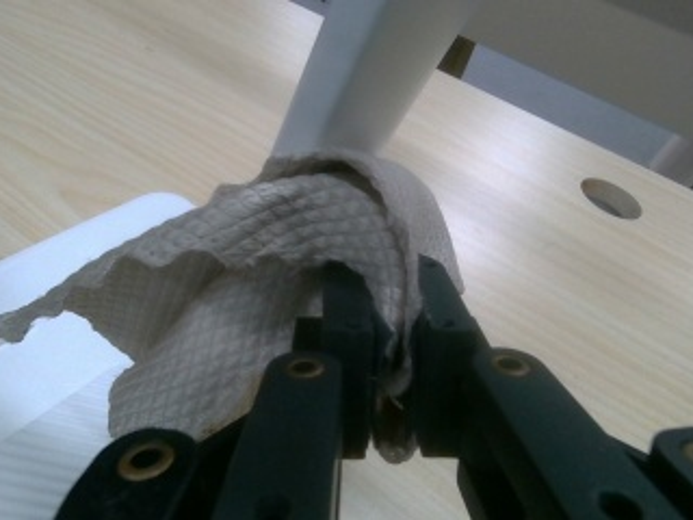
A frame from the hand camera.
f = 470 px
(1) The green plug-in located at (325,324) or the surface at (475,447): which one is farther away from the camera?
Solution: This image doesn't seem to have a green plug-in in it.
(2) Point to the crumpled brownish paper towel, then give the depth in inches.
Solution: (252,278), 3.8 in
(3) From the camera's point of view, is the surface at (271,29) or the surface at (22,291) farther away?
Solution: The more distant is the surface at (271,29).
